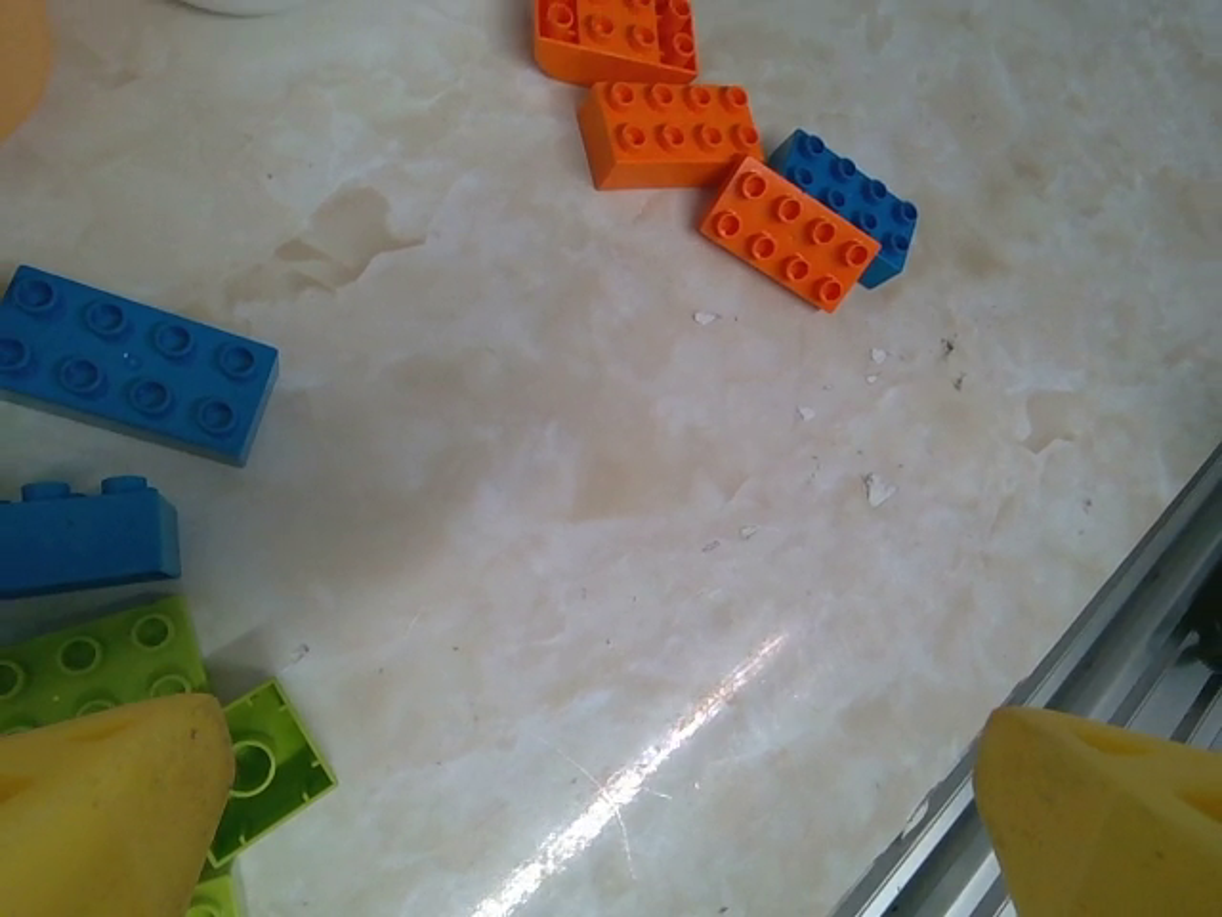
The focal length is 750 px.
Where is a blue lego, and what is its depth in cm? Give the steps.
Location: (107, 362)
Endpoints: (109, 426), (148, 306)
Size in the image = √((148 − 109)² + (426 − 306)²) = 126 px
Actual size ≈ 3.2 cm
Distance = focal length × actual size / size in the image = 750 × 3.2 / 126 = 19.0 cm
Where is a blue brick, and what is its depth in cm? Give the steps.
Location: (65, 539)
Endpoints: (82, 495), (91, 586)
Size in the image = √((91 − 82)² + (586 − 495)²) = 91 px
Actual size ≈ 2.1 cm
Distance = focal length × actual size / size in the image = 750 × 2.1 / 91 = 17.3 cm
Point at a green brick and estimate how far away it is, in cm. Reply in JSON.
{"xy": [138, 654], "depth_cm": 18.6}
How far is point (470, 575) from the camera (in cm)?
23.1
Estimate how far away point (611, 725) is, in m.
0.239
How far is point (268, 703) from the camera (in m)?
0.187
